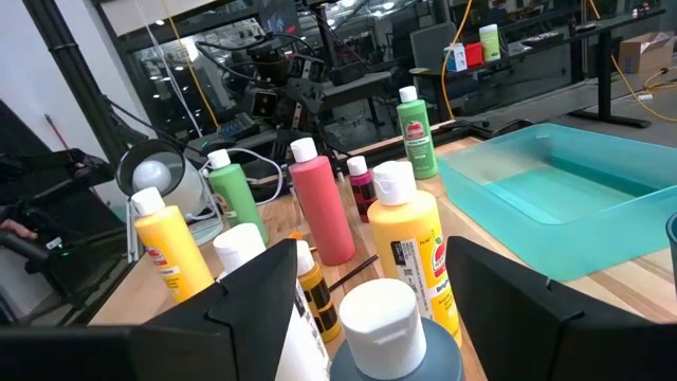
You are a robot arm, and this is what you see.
Question: Quick check: fingertips to the red bottle @ 361,174, along the approach axis, how far in cm? Return JSON.
Answer: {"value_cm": 38.2}

Question: Which direction along the image's vertical axis must the gripper shift to point at the white cap @ 379,315? Return JSON.
Answer: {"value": "down"}

Question: How much approach distance remains between the fingertips and the pink bottle @ 315,188 in cm? Return JSON.
Answer: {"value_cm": 28.2}

Question: Please tell me the depth of the white cap @ 379,315 as seen from the camera. (Unit: cm) Return JSON.
Answer: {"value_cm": 12.5}

